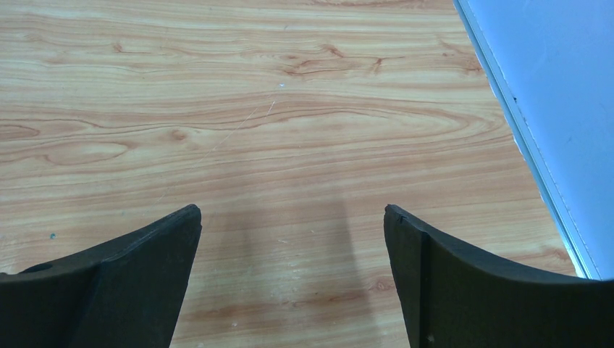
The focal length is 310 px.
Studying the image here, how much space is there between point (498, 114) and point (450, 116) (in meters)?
0.048

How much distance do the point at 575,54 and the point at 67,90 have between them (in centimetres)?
40.8

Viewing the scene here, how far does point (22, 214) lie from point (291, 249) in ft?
0.490

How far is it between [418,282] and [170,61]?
0.702ft

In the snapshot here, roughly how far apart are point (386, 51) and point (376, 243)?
0.165 metres

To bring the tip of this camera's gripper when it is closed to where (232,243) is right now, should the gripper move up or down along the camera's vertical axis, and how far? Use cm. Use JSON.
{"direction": "down", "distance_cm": 2.2}

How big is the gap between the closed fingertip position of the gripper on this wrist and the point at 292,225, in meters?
0.046

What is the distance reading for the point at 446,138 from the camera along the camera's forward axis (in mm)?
241

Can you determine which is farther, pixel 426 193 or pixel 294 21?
pixel 294 21

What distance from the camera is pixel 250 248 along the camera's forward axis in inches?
7.21

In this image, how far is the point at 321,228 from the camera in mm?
196

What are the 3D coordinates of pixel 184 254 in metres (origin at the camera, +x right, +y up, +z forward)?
(-0.050, -0.034, 0.129)

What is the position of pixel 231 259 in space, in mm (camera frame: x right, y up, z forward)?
(-42, -51, 179)

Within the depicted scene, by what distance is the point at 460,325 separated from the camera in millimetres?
78

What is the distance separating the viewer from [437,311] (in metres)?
0.091

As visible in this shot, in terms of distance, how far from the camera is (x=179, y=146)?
19.9 cm

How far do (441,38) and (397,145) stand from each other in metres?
0.130

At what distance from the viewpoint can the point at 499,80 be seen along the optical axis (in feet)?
1.142

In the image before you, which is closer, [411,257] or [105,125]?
[411,257]

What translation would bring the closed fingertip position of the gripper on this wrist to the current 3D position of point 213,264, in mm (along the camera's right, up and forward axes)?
(-45, -33, 27)

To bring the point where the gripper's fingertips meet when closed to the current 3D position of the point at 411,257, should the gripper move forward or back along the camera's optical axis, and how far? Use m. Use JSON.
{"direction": "back", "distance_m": 0.037}

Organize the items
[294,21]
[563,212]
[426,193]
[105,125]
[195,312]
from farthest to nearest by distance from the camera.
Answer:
[563,212] → [294,21] → [426,193] → [105,125] → [195,312]

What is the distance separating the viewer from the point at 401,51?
26.9cm

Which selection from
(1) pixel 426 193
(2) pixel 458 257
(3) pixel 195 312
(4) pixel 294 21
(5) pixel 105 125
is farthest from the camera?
(4) pixel 294 21

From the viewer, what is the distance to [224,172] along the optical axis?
19.8 centimetres

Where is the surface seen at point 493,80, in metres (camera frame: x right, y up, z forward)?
(0.212, 0.102, 0.346)
